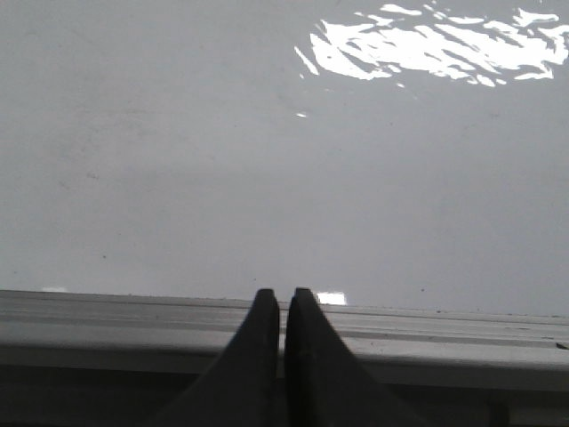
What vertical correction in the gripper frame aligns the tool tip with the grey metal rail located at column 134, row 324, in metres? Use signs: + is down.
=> 0.030
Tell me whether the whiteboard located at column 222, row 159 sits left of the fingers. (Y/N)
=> Y.
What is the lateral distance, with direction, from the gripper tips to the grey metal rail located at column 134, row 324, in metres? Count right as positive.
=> -0.055
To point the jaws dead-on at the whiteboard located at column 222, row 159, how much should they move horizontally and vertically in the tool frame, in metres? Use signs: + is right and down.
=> [-0.024, -0.024]
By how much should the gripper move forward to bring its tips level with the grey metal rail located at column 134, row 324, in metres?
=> 0.040
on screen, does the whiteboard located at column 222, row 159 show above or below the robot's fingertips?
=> Above.
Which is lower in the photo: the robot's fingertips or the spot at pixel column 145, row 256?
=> The robot's fingertips.
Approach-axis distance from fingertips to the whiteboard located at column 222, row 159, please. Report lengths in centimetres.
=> 7.3
